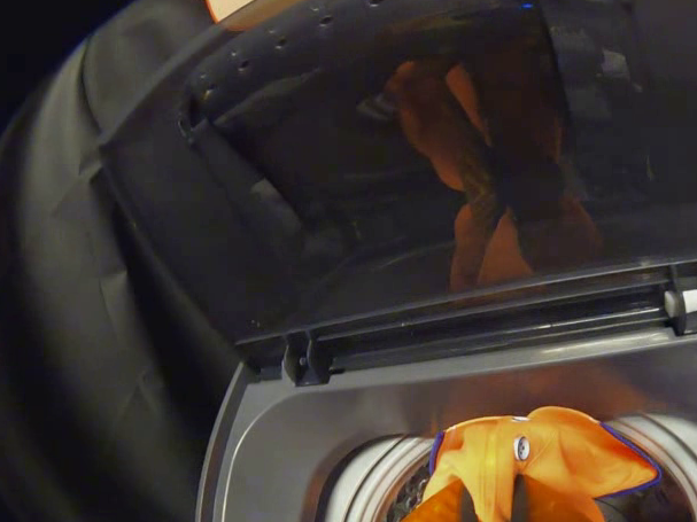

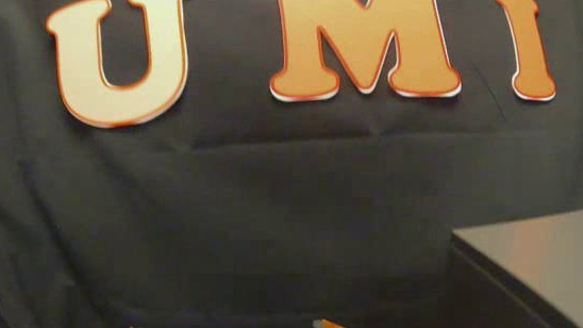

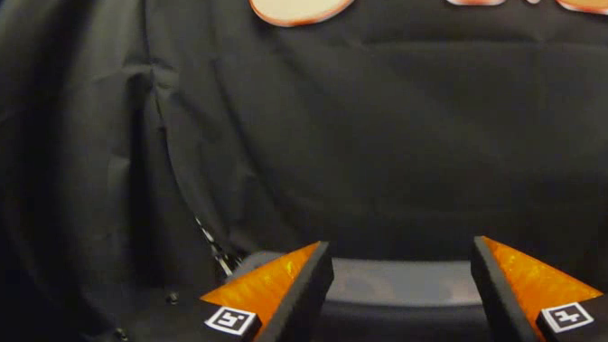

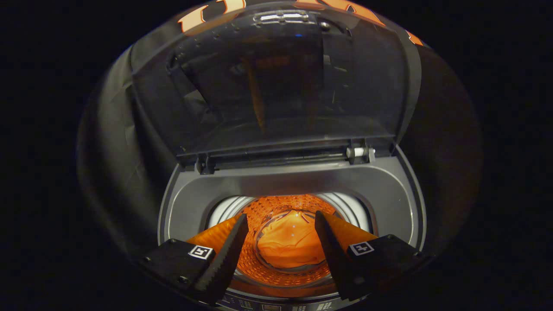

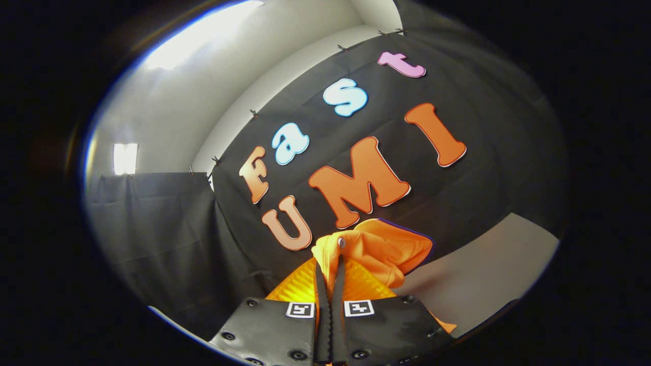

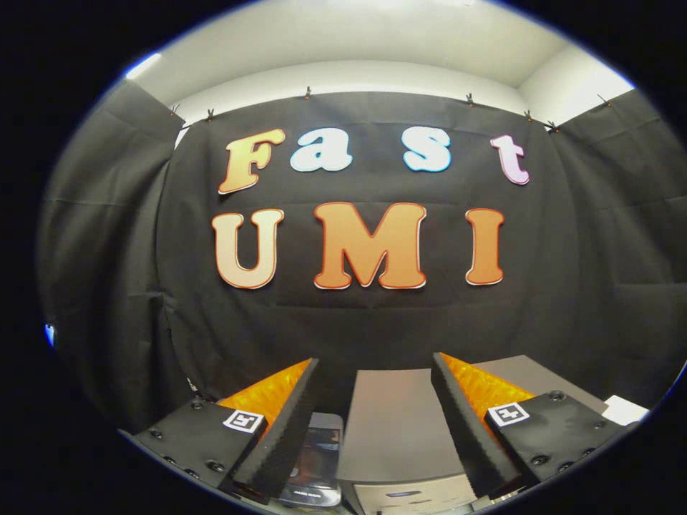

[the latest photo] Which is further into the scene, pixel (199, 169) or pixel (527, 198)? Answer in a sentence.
I'd go with pixel (199, 169).

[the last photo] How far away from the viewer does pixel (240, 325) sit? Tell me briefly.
Approximately 84 cm.

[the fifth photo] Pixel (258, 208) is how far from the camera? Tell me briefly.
Looks like 99 cm.

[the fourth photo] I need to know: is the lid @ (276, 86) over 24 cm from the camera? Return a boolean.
false

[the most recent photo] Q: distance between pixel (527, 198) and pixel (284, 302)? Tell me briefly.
Straight line: 108 cm.

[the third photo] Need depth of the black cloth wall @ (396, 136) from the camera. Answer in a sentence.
That's 57 cm.

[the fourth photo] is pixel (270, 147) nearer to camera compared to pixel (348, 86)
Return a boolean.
false

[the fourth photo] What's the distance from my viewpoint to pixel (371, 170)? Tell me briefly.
About 16 cm from the camera.

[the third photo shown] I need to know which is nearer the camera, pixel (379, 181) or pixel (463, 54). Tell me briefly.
Looks like pixel (463, 54).

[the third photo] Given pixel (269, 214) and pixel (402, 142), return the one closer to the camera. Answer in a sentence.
Pixel (402, 142) is nearer the lens.

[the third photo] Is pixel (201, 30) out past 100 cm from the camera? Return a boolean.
false

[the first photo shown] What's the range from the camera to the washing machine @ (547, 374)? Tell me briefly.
15 cm from the camera.

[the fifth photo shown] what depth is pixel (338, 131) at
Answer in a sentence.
It's 77 cm away.

